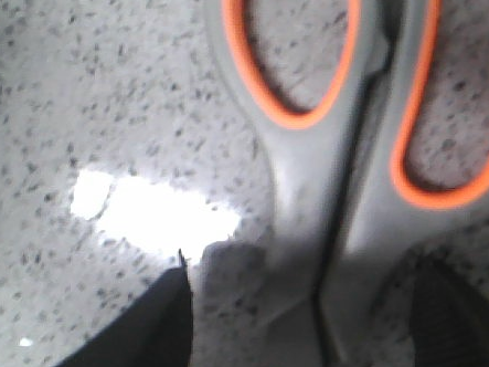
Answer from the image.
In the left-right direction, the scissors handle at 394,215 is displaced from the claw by 1.8 centimetres right.
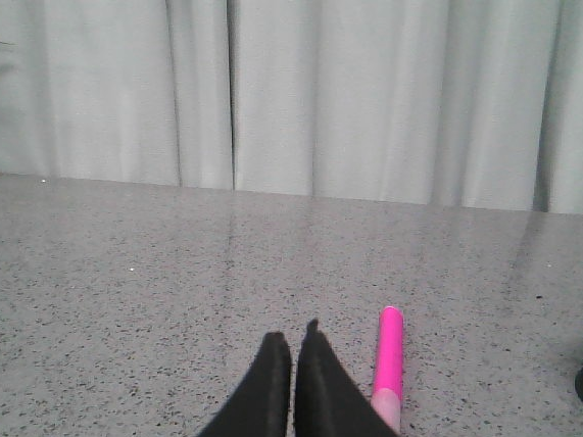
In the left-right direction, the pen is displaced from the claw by 5.0 centimetres right.
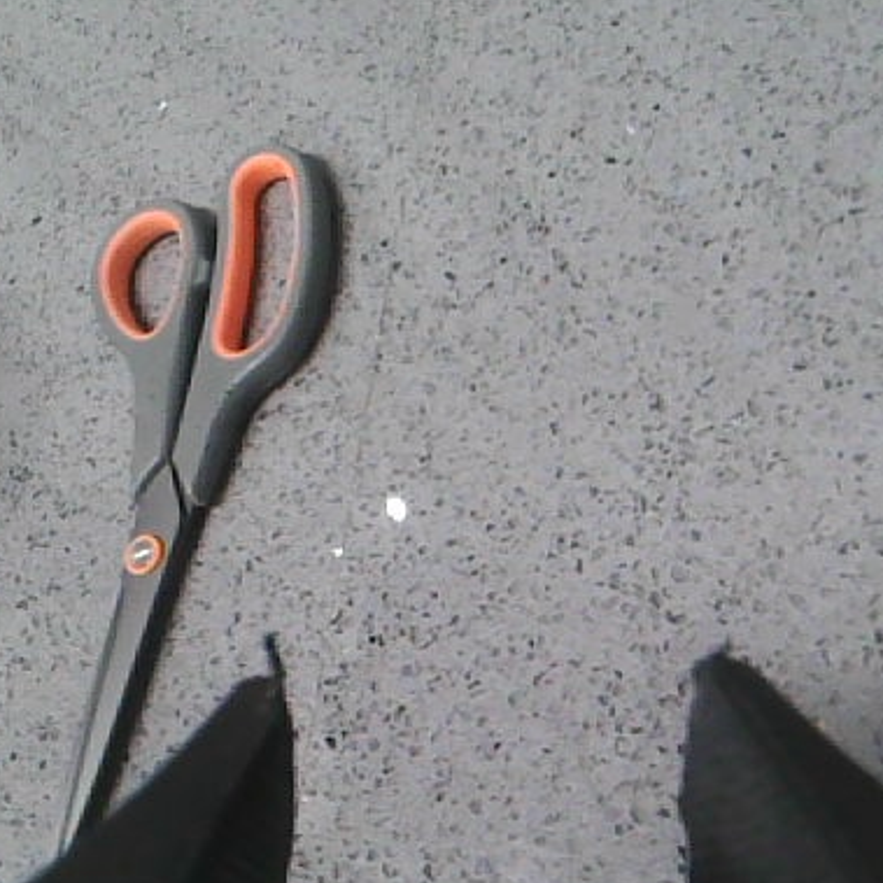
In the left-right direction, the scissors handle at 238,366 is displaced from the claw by 6.6 centimetres left.
